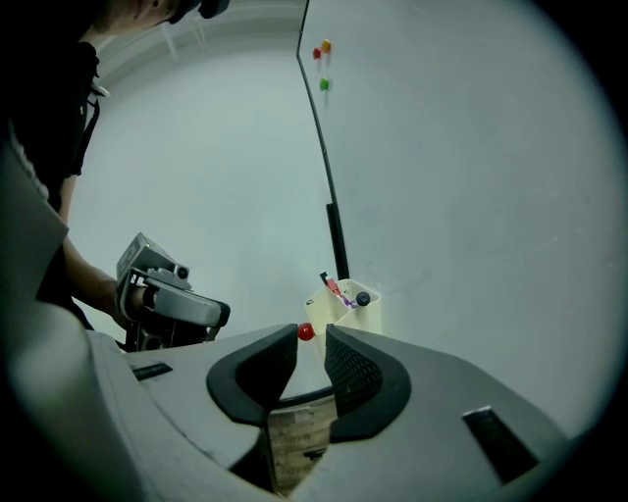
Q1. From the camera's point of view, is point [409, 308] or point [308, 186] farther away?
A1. point [308, 186]

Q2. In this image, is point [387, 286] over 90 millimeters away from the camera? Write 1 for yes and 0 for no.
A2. 1

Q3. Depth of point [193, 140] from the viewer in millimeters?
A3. 588

